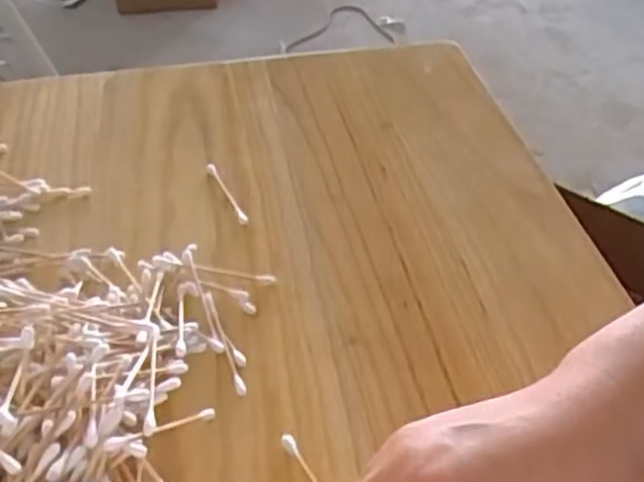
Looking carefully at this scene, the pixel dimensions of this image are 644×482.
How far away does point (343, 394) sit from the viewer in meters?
0.391

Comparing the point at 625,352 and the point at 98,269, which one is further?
the point at 98,269

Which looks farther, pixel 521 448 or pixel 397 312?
pixel 397 312

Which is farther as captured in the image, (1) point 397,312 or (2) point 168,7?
(2) point 168,7

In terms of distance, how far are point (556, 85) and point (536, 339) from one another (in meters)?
1.245

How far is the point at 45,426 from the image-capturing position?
32.1cm

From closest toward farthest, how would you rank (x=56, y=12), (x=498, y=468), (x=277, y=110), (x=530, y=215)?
(x=498, y=468) → (x=530, y=215) → (x=277, y=110) → (x=56, y=12)

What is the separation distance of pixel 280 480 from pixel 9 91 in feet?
1.377

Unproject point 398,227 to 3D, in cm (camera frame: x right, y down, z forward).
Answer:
(5.0, -0.9, 48.5)

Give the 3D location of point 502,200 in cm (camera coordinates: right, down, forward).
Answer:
(12.2, -2.7, 49.8)

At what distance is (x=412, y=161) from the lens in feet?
1.760

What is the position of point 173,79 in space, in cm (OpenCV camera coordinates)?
(-12.3, -13.5, 63.4)

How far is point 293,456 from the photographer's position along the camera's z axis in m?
0.358

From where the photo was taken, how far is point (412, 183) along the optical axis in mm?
518

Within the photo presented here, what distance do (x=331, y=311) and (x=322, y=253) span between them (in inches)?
1.89

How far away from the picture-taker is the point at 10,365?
0.346 meters

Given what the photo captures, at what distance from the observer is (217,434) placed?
14.77 inches

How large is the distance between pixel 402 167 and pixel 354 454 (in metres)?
0.231

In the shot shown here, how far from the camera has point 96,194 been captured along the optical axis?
1.710 feet

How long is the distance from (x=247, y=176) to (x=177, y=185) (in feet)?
0.161

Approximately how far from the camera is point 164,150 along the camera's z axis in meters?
0.565

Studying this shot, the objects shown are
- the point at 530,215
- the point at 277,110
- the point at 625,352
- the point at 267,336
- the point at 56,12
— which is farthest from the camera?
the point at 56,12

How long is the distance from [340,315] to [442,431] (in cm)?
15.9
